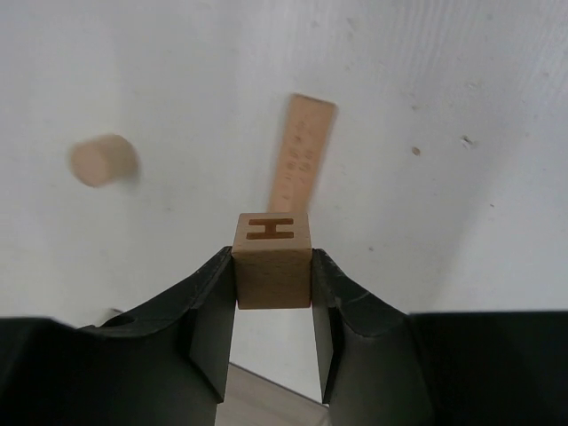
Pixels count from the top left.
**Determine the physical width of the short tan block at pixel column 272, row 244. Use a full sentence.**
The physical width of the short tan block at pixel column 272, row 244 comes out to 1.1 inches.

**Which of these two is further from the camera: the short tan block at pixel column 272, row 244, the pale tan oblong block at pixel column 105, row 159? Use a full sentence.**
Measured from the camera, the farther of the short tan block at pixel column 272, row 244 and the pale tan oblong block at pixel column 105, row 159 is the pale tan oblong block.

